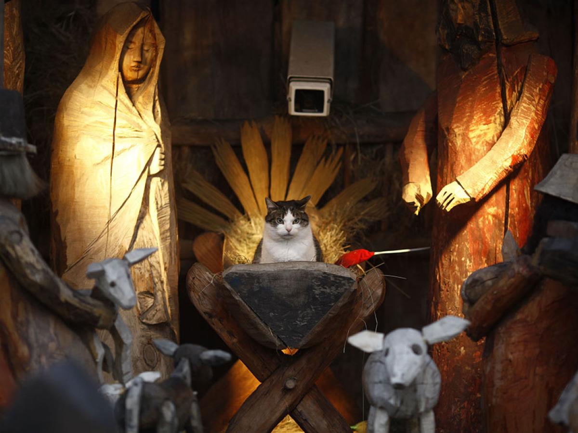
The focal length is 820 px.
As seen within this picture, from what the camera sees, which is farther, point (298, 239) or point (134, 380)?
point (298, 239)

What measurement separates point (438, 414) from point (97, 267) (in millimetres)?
1953

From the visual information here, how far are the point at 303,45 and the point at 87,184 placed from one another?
1.69 metres

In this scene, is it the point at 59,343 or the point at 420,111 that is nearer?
the point at 59,343

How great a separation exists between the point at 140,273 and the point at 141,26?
1.25m

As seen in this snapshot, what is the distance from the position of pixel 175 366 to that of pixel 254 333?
78 centimetres

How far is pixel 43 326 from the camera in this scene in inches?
114

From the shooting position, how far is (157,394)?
2682 mm

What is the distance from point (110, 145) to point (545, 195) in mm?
2125

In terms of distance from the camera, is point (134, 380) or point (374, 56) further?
point (374, 56)

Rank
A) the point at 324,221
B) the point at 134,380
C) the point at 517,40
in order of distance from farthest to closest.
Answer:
the point at 324,221 → the point at 517,40 → the point at 134,380

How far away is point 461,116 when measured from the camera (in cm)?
403

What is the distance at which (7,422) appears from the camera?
2145 mm

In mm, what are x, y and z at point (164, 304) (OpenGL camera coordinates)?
(-626, -440, -4109)

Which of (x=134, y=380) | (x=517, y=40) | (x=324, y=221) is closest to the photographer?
(x=134, y=380)

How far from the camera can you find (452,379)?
396 centimetres

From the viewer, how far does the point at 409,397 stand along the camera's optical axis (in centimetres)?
278

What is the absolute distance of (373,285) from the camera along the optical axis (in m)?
3.92

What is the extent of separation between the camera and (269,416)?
12.6 feet

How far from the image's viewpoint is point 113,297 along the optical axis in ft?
9.33

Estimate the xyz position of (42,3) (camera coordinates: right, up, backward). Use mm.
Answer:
(-1547, 1339, -5145)

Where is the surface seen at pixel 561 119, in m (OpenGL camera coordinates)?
(1.69, 0.60, -5.08)

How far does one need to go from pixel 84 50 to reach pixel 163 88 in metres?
0.55
